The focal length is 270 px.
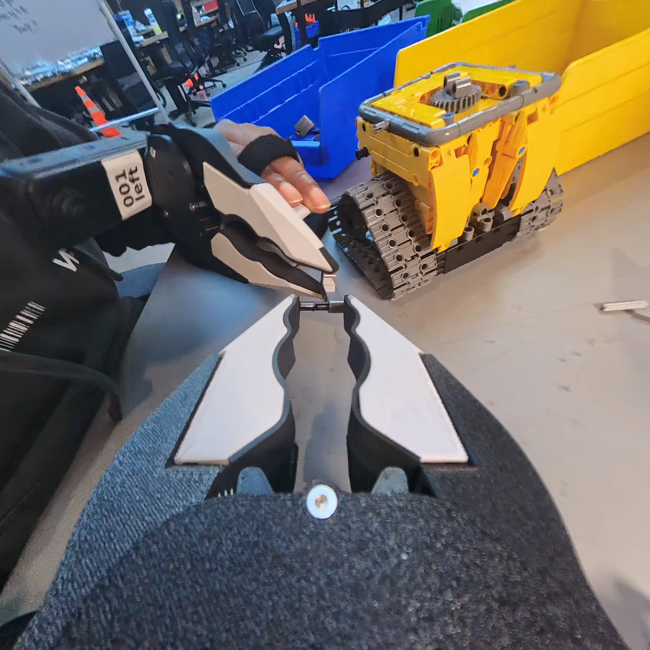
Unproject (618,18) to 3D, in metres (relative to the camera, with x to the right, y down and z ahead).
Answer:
(0.357, -0.373, 0.332)

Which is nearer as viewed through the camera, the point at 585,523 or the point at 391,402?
the point at 391,402

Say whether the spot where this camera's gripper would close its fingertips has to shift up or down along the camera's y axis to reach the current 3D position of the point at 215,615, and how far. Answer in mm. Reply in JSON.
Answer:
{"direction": "down", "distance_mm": 56}

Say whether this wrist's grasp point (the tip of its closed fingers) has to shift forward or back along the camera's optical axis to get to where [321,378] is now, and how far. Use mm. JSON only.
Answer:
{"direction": "forward", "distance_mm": 49}

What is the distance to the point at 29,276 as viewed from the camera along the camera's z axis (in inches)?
7.79

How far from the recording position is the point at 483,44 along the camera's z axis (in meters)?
0.342

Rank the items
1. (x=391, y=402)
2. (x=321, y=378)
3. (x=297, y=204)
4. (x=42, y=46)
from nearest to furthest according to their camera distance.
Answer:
(x=391, y=402), (x=297, y=204), (x=321, y=378), (x=42, y=46)

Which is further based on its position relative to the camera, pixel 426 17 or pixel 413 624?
pixel 426 17

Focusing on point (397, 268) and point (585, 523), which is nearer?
point (585, 523)

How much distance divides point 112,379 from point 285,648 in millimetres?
279

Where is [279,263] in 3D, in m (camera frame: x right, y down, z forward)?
(-0.030, -0.042, 0.184)

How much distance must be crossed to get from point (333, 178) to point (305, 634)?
0.428 m

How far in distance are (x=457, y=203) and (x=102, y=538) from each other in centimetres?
20.4

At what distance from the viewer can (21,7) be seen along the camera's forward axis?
1.702 metres

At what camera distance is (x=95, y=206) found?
171 mm

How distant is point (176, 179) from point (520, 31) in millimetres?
477

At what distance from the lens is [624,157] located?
0.274 m

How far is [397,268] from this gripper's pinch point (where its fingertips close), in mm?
76

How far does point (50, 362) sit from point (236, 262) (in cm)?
15.0

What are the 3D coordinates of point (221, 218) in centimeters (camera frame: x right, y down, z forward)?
(-7.7, -7.9, 20.4)

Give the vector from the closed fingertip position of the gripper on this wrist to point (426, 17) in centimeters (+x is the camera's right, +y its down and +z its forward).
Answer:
(14.8, -43.2, 24.3)

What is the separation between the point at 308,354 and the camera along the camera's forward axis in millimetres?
217

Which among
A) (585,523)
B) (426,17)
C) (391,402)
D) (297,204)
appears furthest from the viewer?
(426,17)

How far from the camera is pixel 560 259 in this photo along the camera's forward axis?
8.57 inches

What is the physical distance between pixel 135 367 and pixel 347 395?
0.656 ft

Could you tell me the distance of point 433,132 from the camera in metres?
0.145

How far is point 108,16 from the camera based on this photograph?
5.931ft
